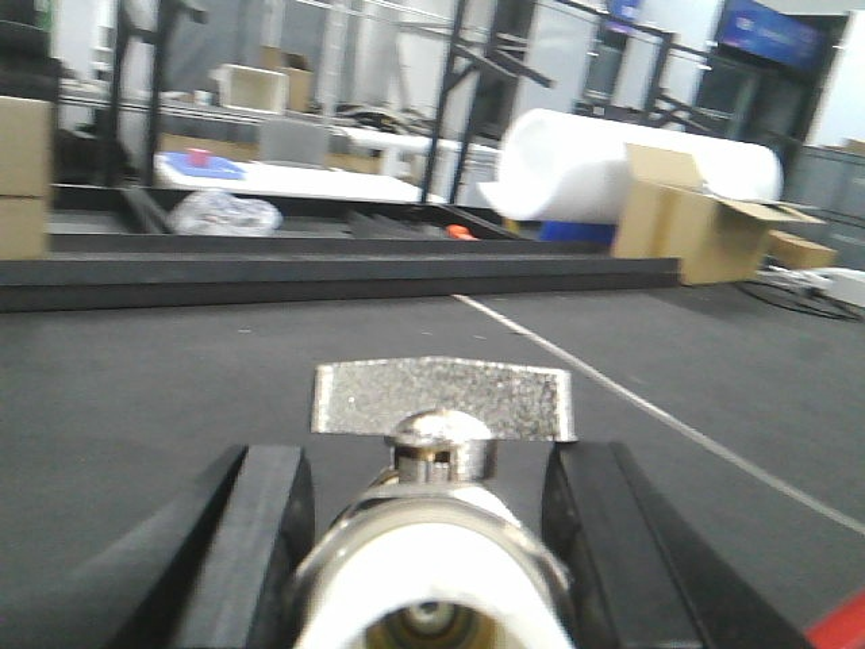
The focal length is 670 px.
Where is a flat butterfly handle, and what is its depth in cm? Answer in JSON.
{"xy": [443, 399], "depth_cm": 11.9}
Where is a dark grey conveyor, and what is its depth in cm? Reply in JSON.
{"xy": [203, 379], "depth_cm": 87.2}
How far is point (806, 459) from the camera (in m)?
0.92
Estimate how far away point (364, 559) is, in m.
0.09
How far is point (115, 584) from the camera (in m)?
0.08
